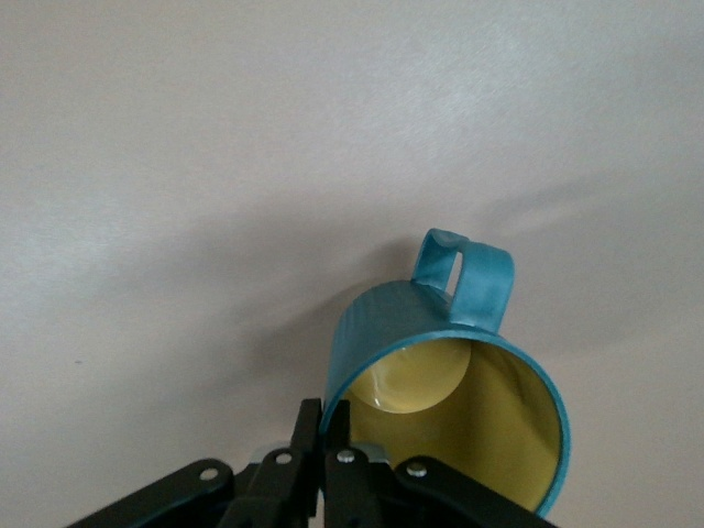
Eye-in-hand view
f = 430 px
1. Could you estimate how far the spot at pixel (91,130) is from the camera (cm)?
around 24.2 centimetres
2. The spot at pixel (503,204) further away than the spot at pixel (343,491)?
yes
3. closest to cam between the spot at pixel (502,435) and the spot at pixel (591,118)?
the spot at pixel (502,435)
4. Please compute the straight-line distance between the spot at pixel (343,491) and the spot at pixel (502,435). Report lengths in cm.
around 9.3 centimetres
